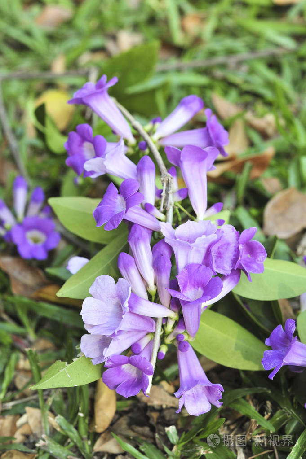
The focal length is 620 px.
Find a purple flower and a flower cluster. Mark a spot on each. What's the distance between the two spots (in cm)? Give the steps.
Purple flower: pixel (195, 172), depth ≈ 57.6 cm
Flower cluster: pixel (158, 250), depth ≈ 54.3 cm
Difference across the image ≈ 7.9 cm
Depth difference = 57.6 − 54.3 = 3.3 cm
Total distance = √(difference across the image² + depth difference²) = √(7.9² + 3.3²) = 8.6 cm
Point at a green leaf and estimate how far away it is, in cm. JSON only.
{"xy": [82, 218], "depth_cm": 63.0}
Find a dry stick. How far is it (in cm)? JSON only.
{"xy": [169, 214], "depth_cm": 56.2}
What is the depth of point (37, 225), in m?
0.735
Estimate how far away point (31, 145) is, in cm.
86.5
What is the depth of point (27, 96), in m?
0.920
